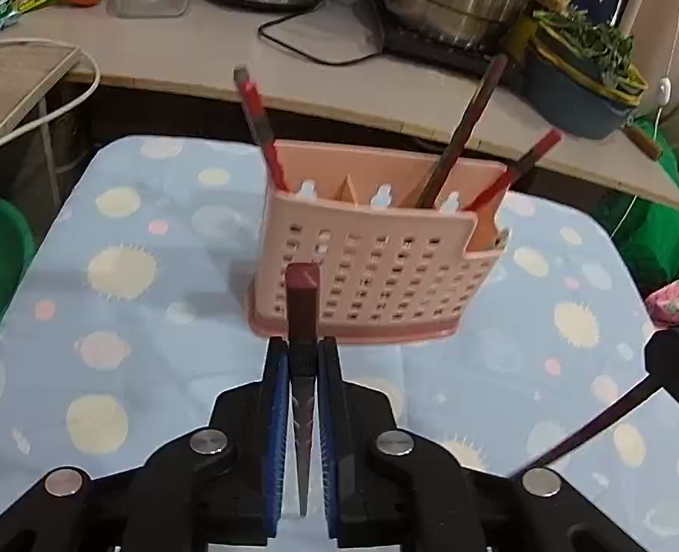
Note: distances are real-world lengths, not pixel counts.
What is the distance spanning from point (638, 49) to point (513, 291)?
90.9cm

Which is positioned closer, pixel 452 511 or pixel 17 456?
pixel 452 511

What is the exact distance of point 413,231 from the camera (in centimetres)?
30.4

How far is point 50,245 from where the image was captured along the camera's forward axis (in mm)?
382

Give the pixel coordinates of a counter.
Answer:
(178, 41)

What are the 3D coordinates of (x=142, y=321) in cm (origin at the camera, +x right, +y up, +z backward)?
(-15.7, -3.9, -35.8)

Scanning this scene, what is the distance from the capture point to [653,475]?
1.160 feet

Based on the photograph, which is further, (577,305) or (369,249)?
(577,305)

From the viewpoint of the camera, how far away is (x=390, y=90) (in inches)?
25.84

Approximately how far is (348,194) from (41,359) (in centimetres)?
26.8

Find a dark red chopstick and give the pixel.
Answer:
[303, 292]

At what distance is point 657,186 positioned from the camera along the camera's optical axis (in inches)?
28.37

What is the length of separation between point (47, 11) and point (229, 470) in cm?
88.2

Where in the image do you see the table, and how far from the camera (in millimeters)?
(148, 389), 321 millimeters

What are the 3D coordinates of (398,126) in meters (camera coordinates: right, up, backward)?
(0.080, 0.197, -0.604)

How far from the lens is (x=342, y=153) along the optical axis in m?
0.33

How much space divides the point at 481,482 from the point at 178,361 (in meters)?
0.31

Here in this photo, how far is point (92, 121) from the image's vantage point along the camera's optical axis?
0.69 m

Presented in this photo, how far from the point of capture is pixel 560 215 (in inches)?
23.93

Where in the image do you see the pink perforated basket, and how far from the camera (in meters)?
[363, 265], 0.324 meters

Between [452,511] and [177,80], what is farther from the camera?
[177,80]
